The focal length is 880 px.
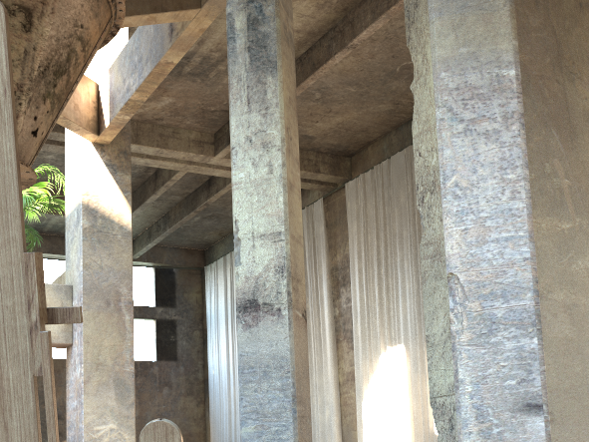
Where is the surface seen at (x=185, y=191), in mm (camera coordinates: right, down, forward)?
(-2882, -759, 23783)

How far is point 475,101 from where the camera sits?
11.1ft

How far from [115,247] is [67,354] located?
1.42 metres

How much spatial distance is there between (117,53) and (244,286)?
7.08 meters

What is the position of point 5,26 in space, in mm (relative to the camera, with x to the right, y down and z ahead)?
(-301, -199, 965)

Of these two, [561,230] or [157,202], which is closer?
[561,230]

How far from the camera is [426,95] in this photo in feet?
15.8

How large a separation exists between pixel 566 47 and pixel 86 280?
689 centimetres

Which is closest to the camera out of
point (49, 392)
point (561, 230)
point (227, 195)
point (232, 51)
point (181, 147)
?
point (49, 392)

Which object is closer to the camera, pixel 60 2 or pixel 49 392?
pixel 49 392

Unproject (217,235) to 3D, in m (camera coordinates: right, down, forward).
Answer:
(-2.42, 0.50, 27.97)

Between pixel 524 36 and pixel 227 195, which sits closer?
pixel 524 36

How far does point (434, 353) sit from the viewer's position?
14.7ft

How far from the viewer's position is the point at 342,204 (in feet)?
72.1

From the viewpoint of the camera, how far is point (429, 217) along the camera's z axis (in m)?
4.66

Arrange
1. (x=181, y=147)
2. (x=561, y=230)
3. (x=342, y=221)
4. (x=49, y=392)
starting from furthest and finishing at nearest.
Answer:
(x=342, y=221) → (x=181, y=147) → (x=561, y=230) → (x=49, y=392)

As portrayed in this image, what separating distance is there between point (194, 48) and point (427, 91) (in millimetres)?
12120

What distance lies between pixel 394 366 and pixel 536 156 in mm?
15015

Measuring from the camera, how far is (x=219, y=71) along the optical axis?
1731 cm

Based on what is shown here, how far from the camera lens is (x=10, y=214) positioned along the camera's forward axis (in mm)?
959

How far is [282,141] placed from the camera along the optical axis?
504cm

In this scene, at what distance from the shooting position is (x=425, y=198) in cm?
471

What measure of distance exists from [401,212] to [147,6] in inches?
473
